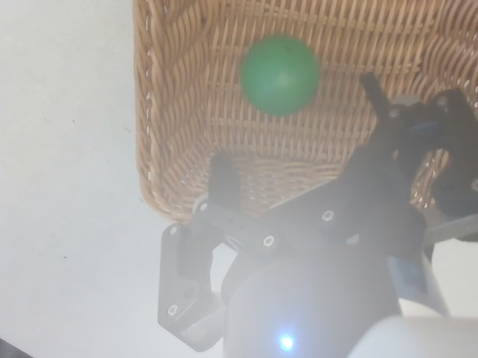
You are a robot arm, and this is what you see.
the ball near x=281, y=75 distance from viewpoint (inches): 10
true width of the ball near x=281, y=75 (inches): 2
